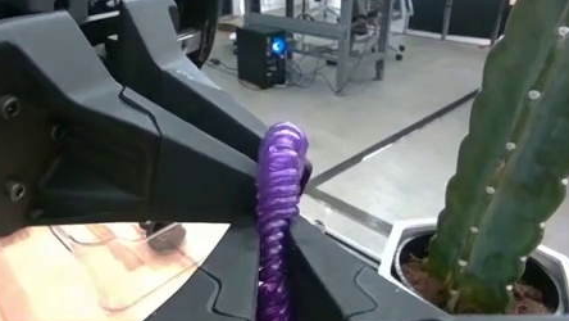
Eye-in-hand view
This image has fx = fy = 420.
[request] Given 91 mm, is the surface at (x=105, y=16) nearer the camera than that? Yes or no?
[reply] No.
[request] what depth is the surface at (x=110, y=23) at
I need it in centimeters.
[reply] Roughly 13.8 cm.
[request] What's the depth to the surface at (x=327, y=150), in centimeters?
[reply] Roughly 278.3 cm.
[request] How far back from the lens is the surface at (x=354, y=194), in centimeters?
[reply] Roughly 231.8 cm.
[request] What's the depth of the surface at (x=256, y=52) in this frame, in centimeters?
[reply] Roughly 383.1 cm.
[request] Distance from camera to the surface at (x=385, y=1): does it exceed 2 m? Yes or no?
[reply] Yes.
